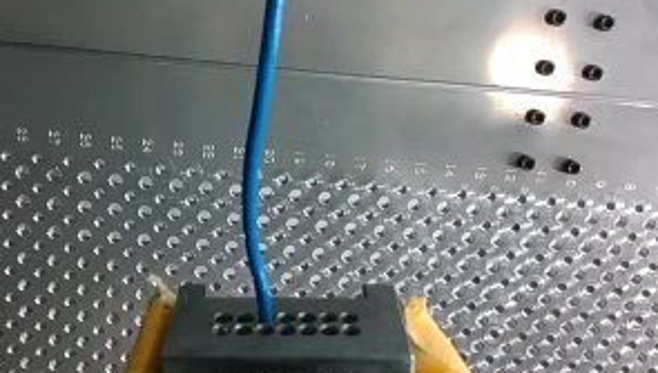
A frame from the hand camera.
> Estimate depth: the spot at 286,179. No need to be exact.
Around 18 inches.
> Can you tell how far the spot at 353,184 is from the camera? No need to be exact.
The depth is 18 inches.
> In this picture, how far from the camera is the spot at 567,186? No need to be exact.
The spot at 567,186 sits about 18 inches away.
